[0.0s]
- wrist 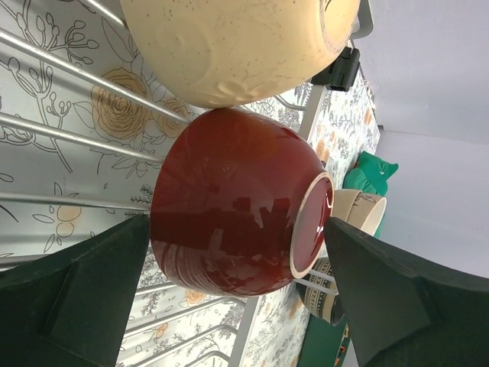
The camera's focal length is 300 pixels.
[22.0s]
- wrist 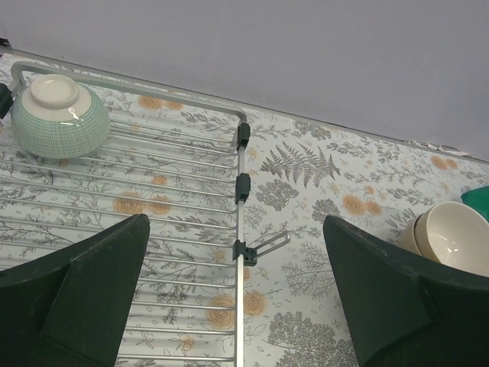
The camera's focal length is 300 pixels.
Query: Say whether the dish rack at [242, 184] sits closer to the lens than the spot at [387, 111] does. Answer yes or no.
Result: yes
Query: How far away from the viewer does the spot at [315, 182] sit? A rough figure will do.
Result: 510 mm
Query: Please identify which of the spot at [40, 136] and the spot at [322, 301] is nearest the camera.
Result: the spot at [40, 136]
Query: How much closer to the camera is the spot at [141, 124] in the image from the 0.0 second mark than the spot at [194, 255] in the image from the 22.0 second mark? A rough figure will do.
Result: 200 mm
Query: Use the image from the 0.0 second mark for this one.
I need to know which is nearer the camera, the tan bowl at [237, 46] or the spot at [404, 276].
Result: the spot at [404, 276]
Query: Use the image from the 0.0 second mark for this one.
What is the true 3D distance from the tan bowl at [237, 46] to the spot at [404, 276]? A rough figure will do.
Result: 92 mm
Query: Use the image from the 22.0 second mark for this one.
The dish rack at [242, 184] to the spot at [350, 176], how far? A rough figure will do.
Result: 273 mm
